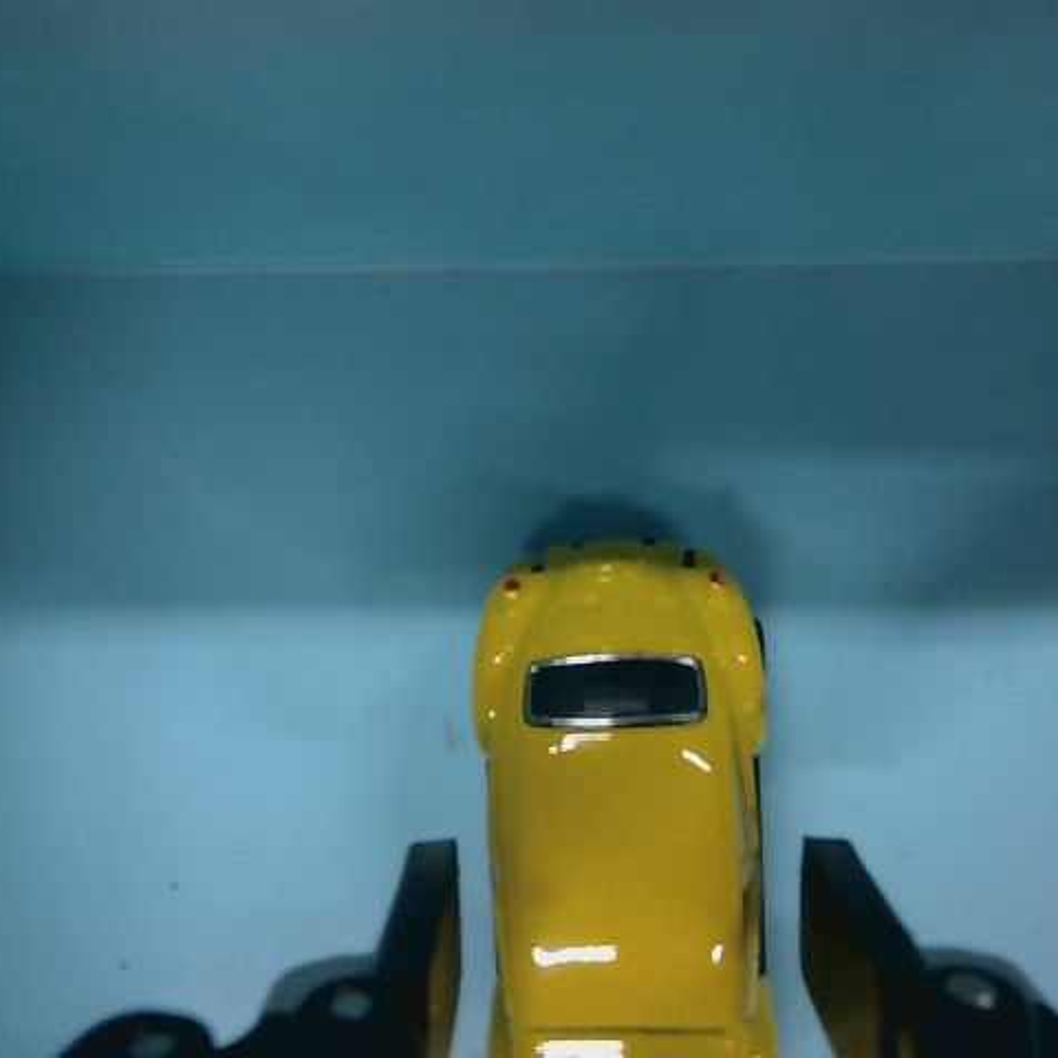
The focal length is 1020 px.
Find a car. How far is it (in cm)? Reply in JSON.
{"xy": [620, 651], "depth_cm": 15.3}
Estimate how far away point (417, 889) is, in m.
0.135
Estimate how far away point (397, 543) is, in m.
0.181
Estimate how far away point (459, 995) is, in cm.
11.2
